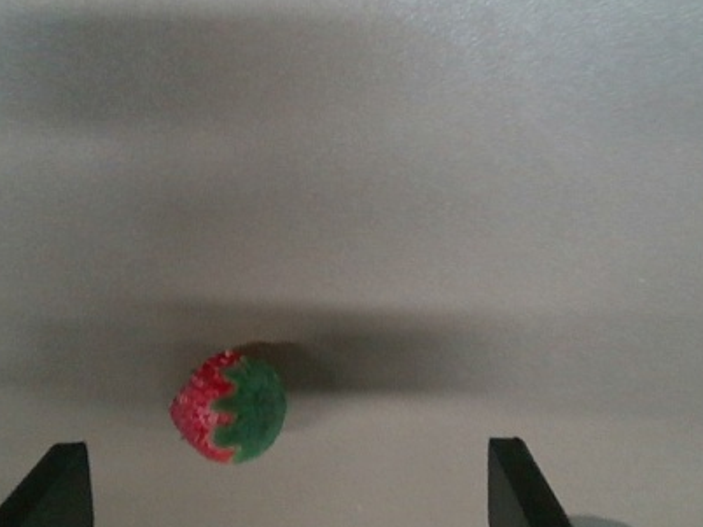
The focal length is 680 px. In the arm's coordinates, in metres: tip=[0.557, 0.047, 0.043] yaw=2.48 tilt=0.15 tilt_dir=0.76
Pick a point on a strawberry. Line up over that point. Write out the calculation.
Strawberry: at (229, 403)
Where the gripper would land: (301, 360)
Gap right in the image: about -0.019 m
Gap up in the image: about -0.003 m
Image right, in the arm's axes = (cos(yaw), sin(yaw)) = (cos(2.48), sin(2.48)) = (-0.789, 0.614)
Image up, in the arm's axes = (-sin(yaw), cos(yaw)) = (-0.614, -0.789)
Move = gap right * image right + gap up * image up = -0.019 * (-0.789, 0.614) + (-0.003) * (-0.614, -0.789) = (0.017, -0.009) m
New position = tip + move = (0.557, 0.047) + (0.017, -0.009) = (0.574, 0.038) m
Length of the move = sqrt(0.017^2 + (-0.009)^2) = 0.019 m
Lined up already (within 0.02 m)? 0.019 < 0.02, so yes
